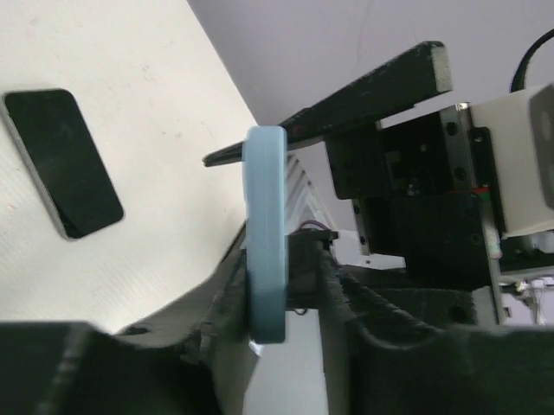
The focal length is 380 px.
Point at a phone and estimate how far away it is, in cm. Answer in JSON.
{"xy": [48, 129], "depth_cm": 35.5}
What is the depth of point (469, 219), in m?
0.165
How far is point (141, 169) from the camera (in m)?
0.448
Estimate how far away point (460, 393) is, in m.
0.030
